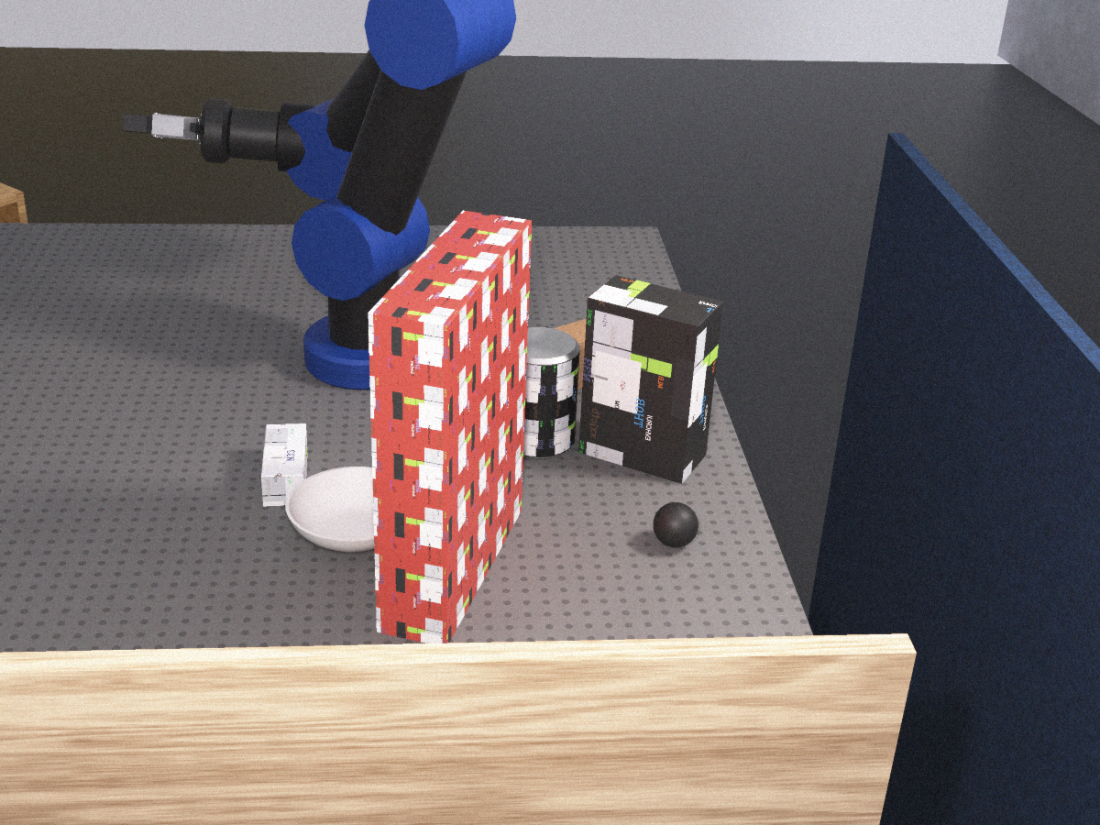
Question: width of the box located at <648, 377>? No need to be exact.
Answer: ~12 cm

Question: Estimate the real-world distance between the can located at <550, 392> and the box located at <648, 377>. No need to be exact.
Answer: ~9 cm

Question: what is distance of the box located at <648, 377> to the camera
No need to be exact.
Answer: ~130 cm

